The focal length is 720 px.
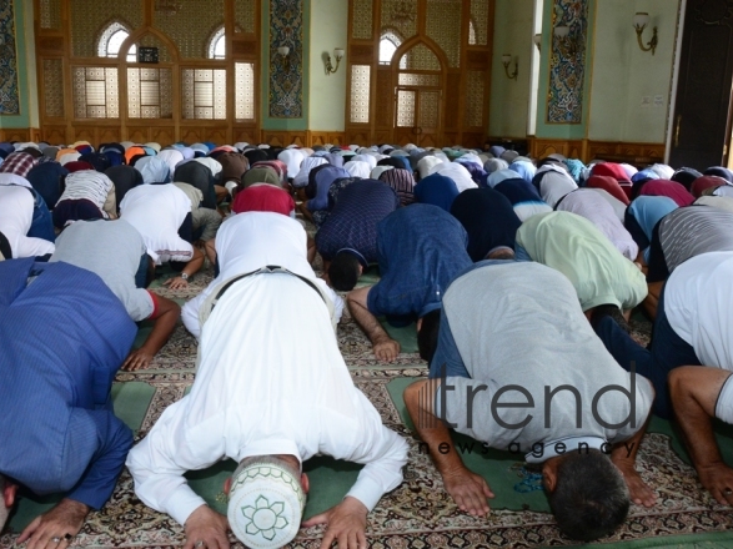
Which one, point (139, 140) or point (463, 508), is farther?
point (139, 140)

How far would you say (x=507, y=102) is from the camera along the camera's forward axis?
11534mm

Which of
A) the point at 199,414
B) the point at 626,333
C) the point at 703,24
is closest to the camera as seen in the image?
the point at 199,414

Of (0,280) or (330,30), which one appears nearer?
(0,280)

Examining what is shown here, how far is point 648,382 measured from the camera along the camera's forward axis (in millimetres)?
1823

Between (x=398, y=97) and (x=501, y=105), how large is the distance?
1675mm

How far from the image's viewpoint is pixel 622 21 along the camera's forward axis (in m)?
9.18

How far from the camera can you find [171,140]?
1180cm

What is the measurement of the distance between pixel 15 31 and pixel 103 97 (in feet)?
5.18

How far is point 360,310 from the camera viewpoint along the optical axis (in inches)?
115

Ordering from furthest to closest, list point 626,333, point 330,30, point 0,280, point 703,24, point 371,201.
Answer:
point 330,30, point 703,24, point 371,201, point 626,333, point 0,280

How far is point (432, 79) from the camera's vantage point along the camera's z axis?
12002 mm

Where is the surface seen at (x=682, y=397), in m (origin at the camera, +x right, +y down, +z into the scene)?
(0.82, 0.32, 1.88)

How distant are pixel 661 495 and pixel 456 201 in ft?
7.10

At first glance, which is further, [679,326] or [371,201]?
[371,201]

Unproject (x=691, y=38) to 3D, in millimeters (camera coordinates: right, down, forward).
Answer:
(3576, -2607, 8023)

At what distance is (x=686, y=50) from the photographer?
810 centimetres

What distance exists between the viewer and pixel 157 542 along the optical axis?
1.66 meters

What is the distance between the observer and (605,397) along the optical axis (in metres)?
1.63

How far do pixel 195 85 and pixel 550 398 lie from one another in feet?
36.4

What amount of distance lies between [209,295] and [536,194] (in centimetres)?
279

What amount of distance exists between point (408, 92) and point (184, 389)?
10.2 meters

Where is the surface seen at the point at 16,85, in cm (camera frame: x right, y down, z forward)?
(-523, -283, 1074)
